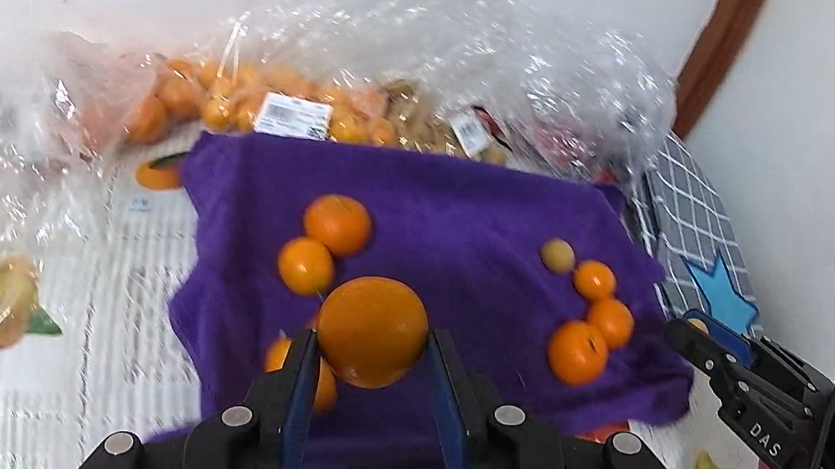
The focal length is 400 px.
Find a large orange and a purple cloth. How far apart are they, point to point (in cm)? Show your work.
Large orange: at (373, 331), depth ≈ 11.2 cm
Purple cloth: at (443, 205), depth ≈ 31.3 cm
Difference in the image plane ≈ 7.8 cm
Depth difference = 31.3 - 11.2 = 20.1 cm
Distance = sqrt(difference in the image plane^2 + depth difference^2) = sqrt(7.8^2 + 20.1^2) = 21.6 cm
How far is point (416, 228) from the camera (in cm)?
29.2
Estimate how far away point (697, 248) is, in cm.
35.9
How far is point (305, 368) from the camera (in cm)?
9.8
